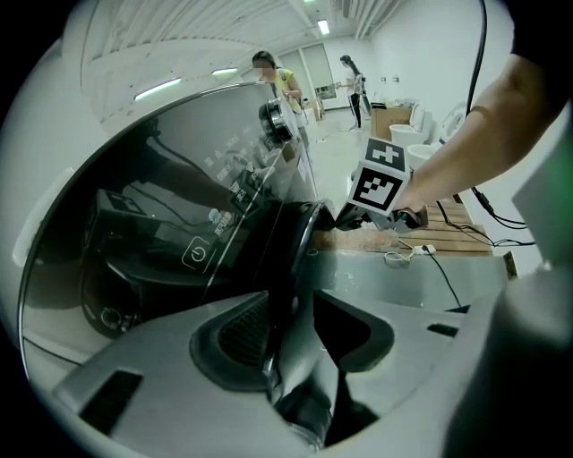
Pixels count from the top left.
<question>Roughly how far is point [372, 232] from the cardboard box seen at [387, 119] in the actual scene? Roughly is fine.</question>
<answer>That's roughly 2096 millimeters.</answer>
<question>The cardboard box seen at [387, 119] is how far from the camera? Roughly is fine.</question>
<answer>Somewhere near 1488 millimeters.</answer>
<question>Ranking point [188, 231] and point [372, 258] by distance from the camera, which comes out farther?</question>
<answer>Probably point [372, 258].</answer>
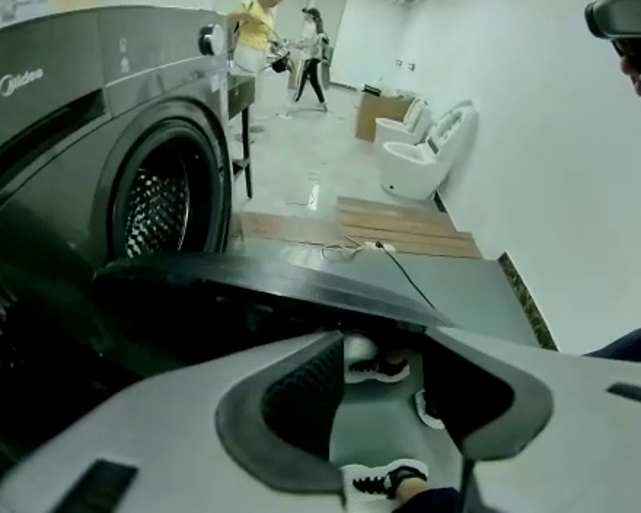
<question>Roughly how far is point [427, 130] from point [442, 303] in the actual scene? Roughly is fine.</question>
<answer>That's roughly 2100 millimeters.</answer>
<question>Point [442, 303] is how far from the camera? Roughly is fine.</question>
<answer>Somewhere near 881 millimeters.</answer>
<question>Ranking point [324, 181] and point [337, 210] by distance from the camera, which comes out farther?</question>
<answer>Probably point [324, 181].</answer>
